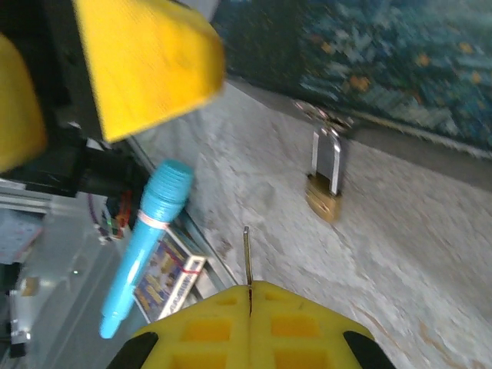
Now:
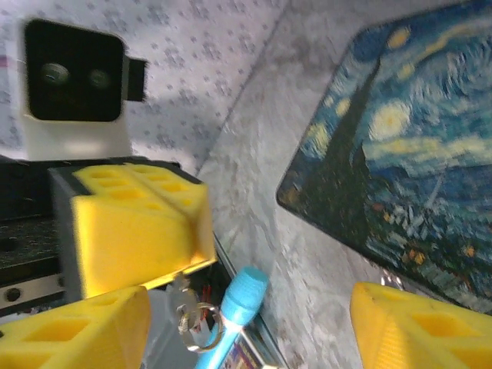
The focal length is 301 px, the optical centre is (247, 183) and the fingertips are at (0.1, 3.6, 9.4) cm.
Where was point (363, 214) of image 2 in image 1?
[298, 51]
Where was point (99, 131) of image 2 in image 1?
out of view
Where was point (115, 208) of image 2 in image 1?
out of view
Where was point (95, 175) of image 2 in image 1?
out of view
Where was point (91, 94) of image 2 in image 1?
out of view
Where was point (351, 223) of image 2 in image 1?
[284, 65]
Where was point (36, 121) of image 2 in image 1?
out of view
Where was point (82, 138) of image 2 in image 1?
out of view
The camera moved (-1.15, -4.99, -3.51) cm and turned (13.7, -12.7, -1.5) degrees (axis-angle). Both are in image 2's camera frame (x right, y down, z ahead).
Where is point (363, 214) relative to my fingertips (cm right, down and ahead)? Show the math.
In image 1: (298, 51)
Lens distortion: small
Without the rotation = (298, 51) rotated by (-13.7, 12.7, 1.5) degrees = (367, 127)
Disparity in y = 127 - 214 = -87 px
Pixels from centre = 127 - 183 = -56 px
Depth = (focal length · move down - pixels from centre · move ahead) / disparity = (301 · (-4.99) - (-56) · (-3.51)) / (-87) = (-1501.99 - 196.56) / (-87) = -1698.55 / (-87) = 19.5 cm
Right of the camera = (x - centre x) · depth / focal length = (363 - 247) · 19.5 / 301 = 7.5 cm
Down from the camera = (y - centre y) · depth / focal length = (214 - 183) · 19.5 / 301 = 2.0 cm
Offset = (right, down, depth) - fingertips = (7.5, 2.0, 19.5) - (0.1, 3.6, 9.4) = (7.4, -1.6, 10.1) cm
Would the fingertips close on that exact spot? no
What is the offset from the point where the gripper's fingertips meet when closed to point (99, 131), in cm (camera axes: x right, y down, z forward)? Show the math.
In image 1: out of view, so can't triangulate
Estimated depth ≈ 13.0 cm
Right of the camera = (x - centre x) · depth / focal length = (99 - 247) · 13.0 / 301 = -6.4 cm
Down from the camera = (y - centre y) · depth / focal length = (131 - 183) · 13.0 / 301 = -2.2 cm
Offset = (right, down, depth) - fingertips = (-6.4, -2.2, 13.0) - (0.1, 3.6, 9.4) = (-6.5, -5.8, 3.6) cm
Would the fingertips close on that exact spot? no
